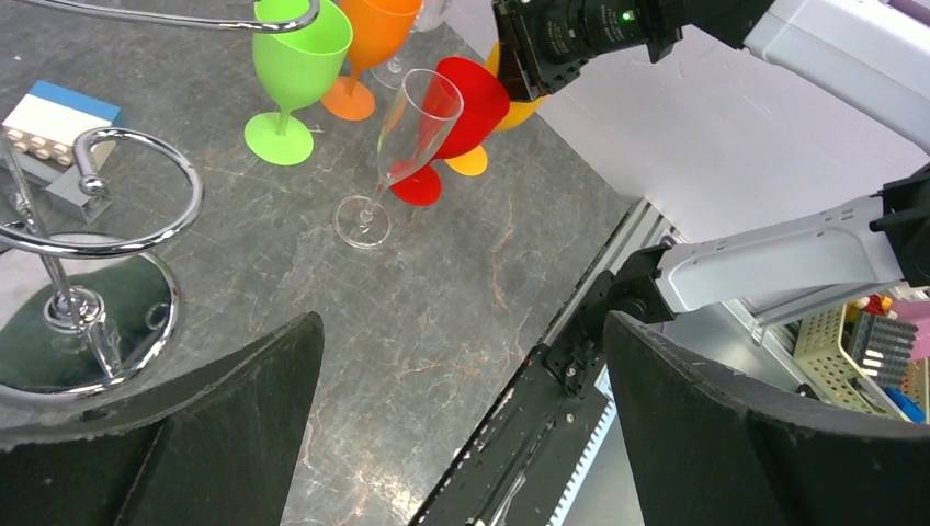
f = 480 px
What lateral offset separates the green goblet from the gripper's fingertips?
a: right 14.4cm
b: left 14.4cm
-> b
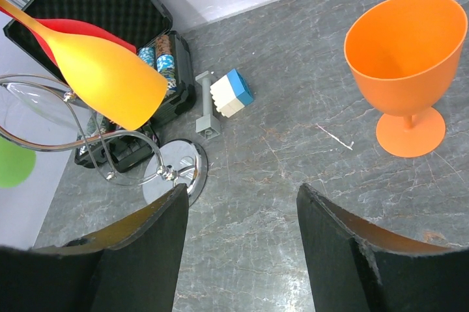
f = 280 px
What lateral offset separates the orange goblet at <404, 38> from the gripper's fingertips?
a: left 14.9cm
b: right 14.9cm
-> b
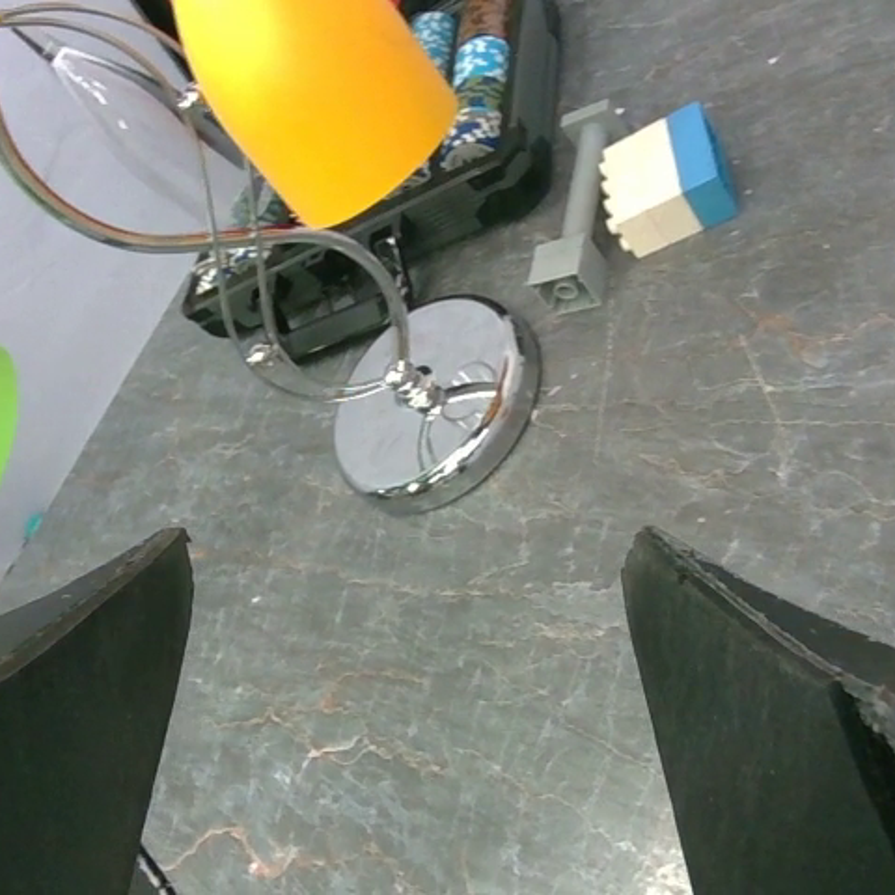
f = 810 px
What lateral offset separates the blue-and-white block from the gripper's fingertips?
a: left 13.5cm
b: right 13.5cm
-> b
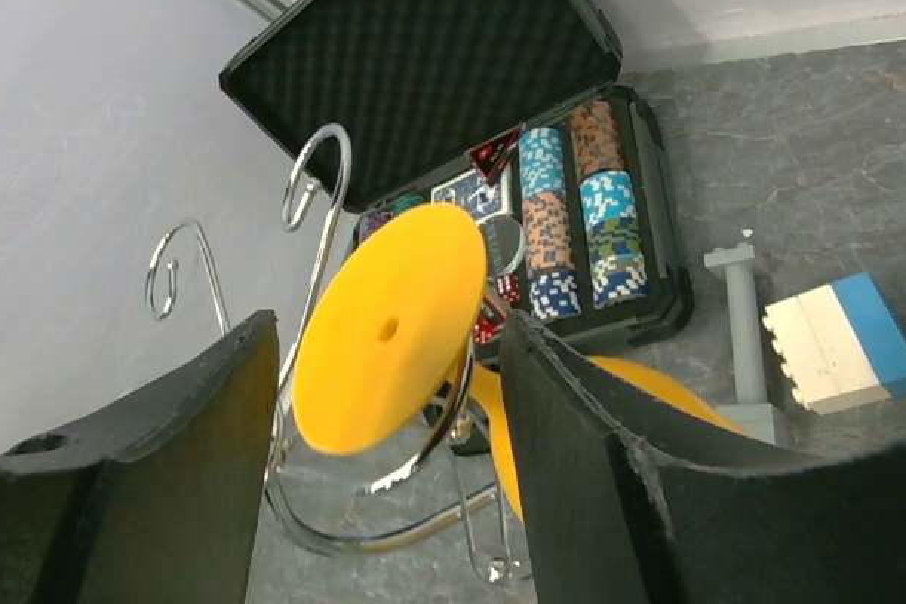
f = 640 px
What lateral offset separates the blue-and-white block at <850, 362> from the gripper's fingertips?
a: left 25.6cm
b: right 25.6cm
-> b
